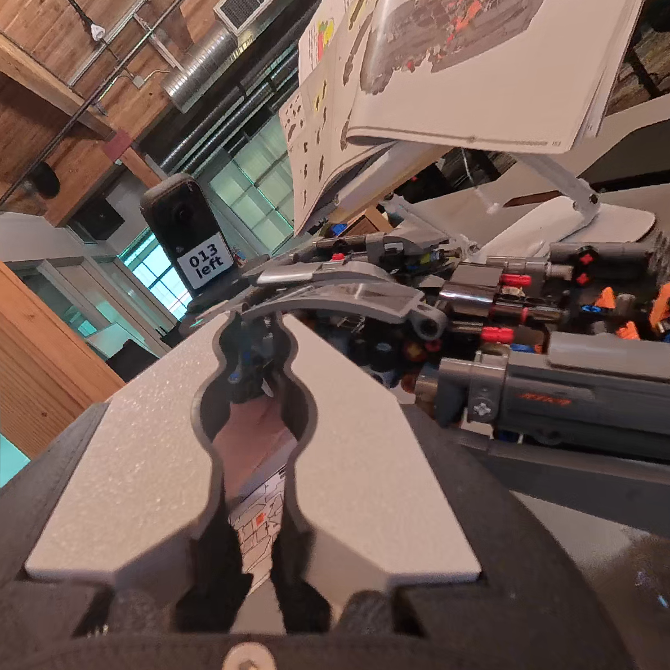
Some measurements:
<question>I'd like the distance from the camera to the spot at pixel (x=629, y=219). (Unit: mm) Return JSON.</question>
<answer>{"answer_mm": 444}</answer>
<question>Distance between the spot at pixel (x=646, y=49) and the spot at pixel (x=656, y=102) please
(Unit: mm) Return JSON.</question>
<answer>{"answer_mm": 3053}</answer>
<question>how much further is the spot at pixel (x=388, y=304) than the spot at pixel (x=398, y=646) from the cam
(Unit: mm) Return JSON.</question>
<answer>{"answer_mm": 94}</answer>
